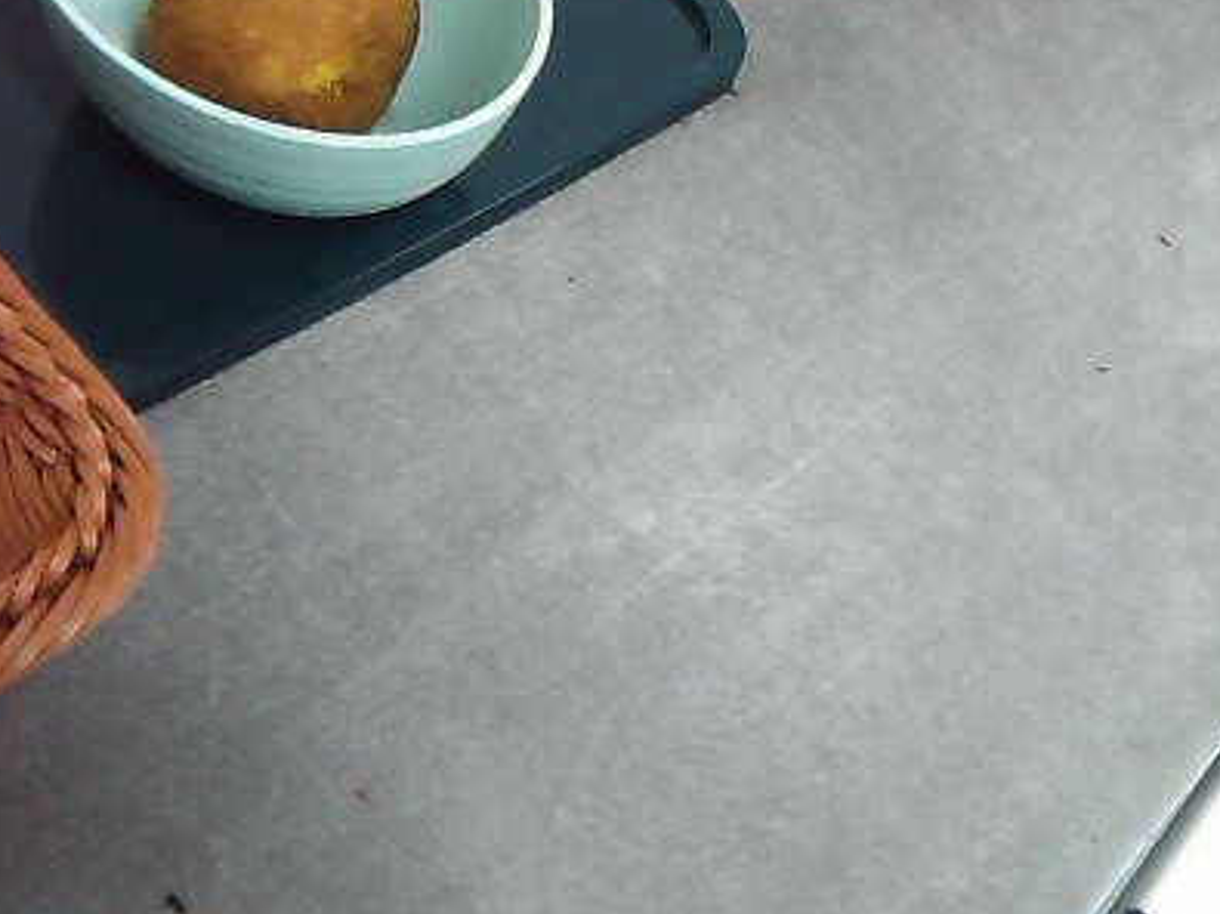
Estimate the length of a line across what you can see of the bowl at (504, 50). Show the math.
Actual size ≈ 10.8 cm
Opposite edges: (60, 49), (548, 49)
Size in pixels = 548 − 60 = 488 px
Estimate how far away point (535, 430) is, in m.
0.369
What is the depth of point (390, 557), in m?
0.339
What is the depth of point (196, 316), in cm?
34.1
